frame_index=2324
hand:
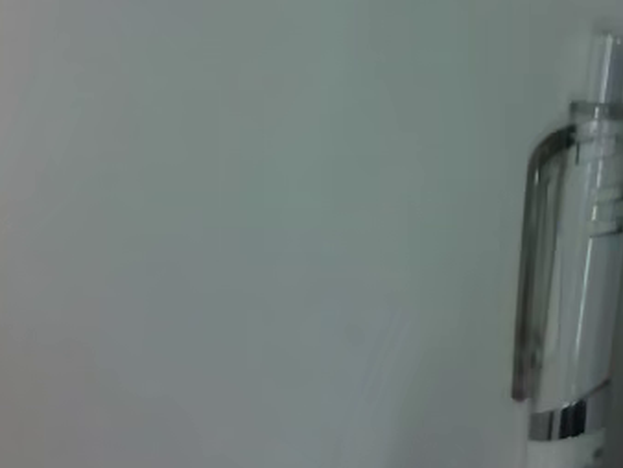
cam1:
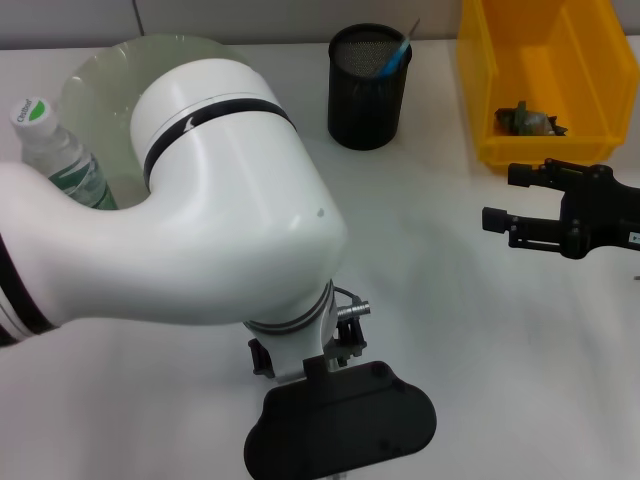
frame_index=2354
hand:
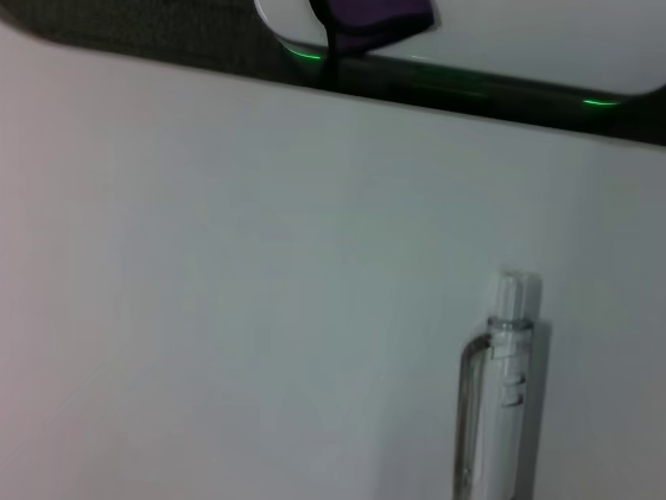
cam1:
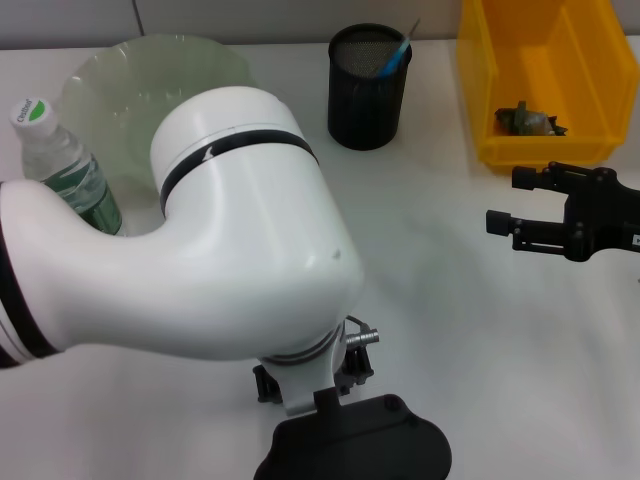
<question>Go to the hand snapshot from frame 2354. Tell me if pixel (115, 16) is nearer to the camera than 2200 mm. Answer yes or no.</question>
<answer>yes</answer>
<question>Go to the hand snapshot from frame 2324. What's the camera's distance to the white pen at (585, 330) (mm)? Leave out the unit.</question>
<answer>177</answer>
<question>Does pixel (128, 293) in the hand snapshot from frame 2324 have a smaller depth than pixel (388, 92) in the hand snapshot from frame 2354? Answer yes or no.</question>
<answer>yes</answer>
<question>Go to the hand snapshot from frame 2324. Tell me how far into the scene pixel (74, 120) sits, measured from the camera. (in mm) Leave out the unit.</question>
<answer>188</answer>
